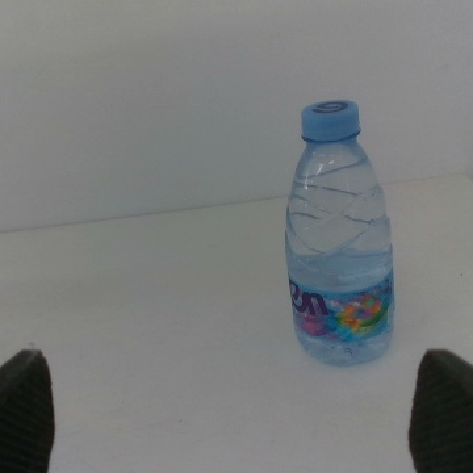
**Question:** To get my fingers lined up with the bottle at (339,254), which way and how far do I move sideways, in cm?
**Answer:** Right 7.0 cm

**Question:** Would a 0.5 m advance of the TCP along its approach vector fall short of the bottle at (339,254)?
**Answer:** Nope

